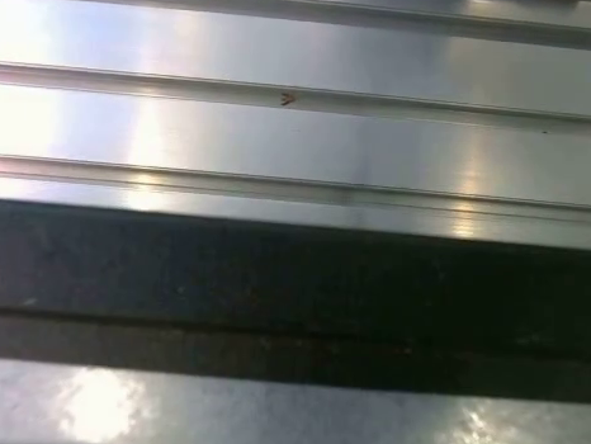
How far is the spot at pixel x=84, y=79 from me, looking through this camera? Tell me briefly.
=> Depth: 21.8 cm.
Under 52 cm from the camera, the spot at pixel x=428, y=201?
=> Yep.
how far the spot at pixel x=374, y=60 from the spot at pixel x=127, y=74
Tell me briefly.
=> Around 10.8 cm.
